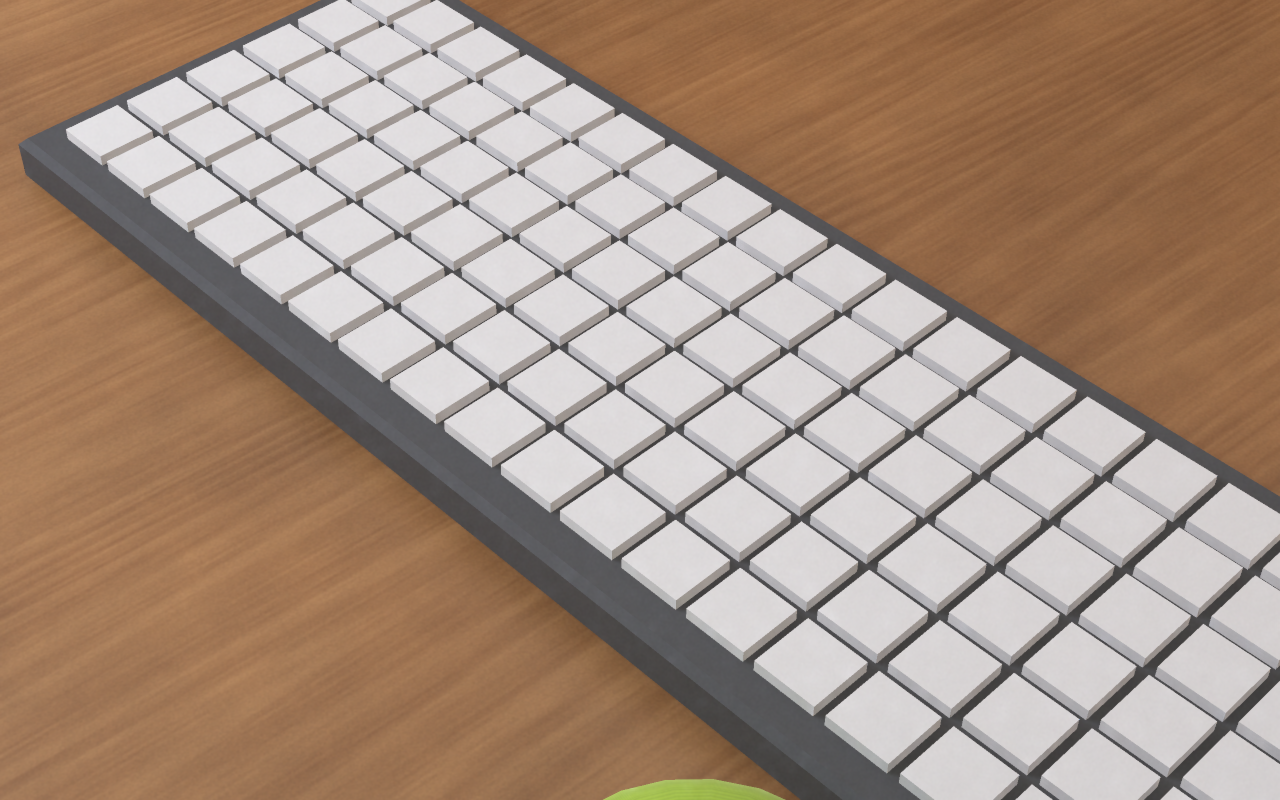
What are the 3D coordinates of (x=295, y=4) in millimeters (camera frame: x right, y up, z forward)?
(-103, 118, 606)

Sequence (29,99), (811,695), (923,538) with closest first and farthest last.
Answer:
(811,695) < (923,538) < (29,99)

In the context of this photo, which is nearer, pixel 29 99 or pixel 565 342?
pixel 565 342

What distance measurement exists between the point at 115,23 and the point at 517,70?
131mm

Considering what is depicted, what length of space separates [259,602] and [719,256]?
0.465ft

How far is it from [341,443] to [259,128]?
0.108 m

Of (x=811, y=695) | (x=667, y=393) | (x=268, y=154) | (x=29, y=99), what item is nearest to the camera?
(x=811, y=695)

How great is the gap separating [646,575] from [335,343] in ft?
0.342

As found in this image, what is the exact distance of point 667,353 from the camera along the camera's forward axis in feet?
1.556

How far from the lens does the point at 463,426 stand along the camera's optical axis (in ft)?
1.481

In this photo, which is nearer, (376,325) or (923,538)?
(923,538)

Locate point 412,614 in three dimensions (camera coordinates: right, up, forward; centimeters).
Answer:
(-4.9, -4.6, 43.4)

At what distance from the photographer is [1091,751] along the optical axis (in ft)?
1.276

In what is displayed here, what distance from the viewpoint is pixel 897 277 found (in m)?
0.496

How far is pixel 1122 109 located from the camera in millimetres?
572

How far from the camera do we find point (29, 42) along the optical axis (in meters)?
0.589

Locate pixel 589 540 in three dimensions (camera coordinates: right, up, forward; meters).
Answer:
(-0.011, -0.030, 0.430)

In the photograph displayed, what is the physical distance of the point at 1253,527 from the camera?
0.432 metres

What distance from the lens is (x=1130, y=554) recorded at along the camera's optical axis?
0.427 metres

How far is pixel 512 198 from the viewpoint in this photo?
0.511 meters

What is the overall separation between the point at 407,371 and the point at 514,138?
0.304ft

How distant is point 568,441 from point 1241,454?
0.158 metres

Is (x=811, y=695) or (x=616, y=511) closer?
(x=811, y=695)
